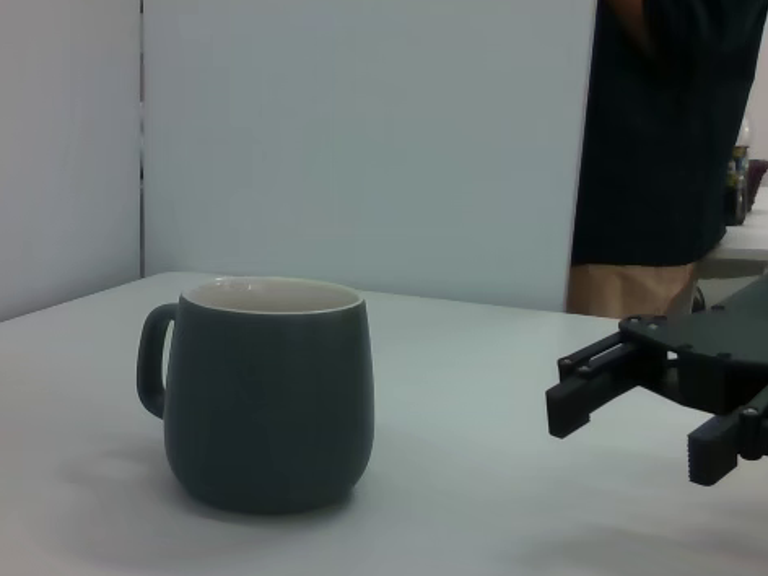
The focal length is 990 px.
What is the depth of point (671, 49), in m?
0.945
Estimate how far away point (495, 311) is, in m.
0.799
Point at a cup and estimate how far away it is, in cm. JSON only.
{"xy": [264, 399], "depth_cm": 39.8}
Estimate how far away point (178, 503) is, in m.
0.424
